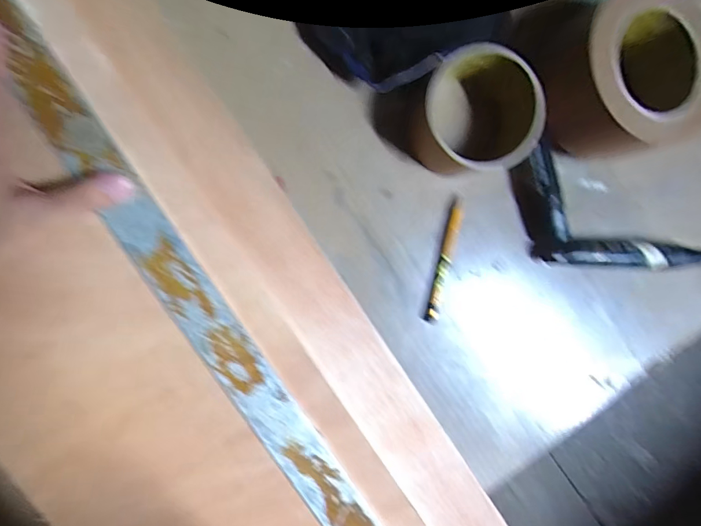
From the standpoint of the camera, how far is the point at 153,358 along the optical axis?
288 mm

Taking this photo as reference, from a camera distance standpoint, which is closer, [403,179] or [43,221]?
[43,221]

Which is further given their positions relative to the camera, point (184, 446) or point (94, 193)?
point (184, 446)

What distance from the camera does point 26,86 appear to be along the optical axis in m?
0.259

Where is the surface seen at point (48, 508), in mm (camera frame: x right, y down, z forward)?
(-226, 183, 287)

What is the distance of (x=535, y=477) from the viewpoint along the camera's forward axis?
1.232 meters

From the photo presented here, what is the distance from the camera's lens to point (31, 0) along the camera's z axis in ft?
0.860

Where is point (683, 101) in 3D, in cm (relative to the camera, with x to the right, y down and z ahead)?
(23.3, -11.4, 29.9)

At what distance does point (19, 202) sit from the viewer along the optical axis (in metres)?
0.249

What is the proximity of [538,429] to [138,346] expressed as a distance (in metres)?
0.335

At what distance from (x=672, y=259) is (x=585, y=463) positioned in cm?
120.3

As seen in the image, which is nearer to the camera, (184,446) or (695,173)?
(184,446)

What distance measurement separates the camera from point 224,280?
0.295 metres

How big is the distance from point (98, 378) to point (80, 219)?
0.376ft

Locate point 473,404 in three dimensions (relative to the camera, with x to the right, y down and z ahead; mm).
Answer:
(101, 118, 343)

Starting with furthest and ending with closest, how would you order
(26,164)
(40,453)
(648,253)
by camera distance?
1. (648,253)
2. (40,453)
3. (26,164)

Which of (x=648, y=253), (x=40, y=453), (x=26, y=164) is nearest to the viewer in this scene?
(x=26, y=164)

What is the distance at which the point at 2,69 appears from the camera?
0.253 meters

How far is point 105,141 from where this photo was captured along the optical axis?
0.272m

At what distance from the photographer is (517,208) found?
1.120ft

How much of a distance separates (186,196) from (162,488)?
223mm

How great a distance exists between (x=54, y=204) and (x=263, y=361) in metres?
0.178

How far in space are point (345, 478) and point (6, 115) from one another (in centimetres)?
35.2
